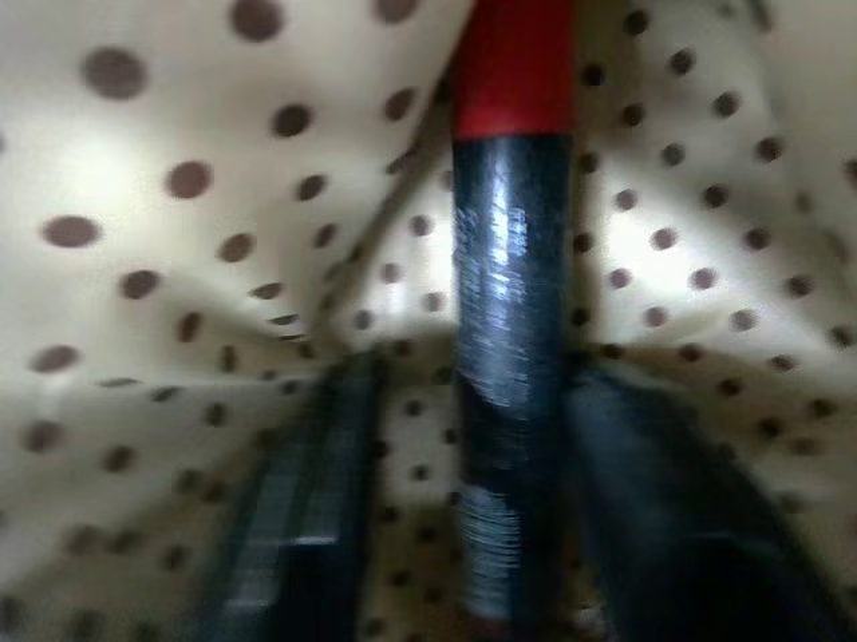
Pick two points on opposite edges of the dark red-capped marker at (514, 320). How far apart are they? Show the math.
True span ≈ 1.6 cm
Edge pixels: (461, 319), (562, 321)
Span in pixels = √((562 - 461)² + (321 - 319)²) = 101 px
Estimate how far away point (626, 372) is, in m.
0.087
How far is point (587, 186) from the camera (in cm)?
8.7
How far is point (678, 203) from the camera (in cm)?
9.3
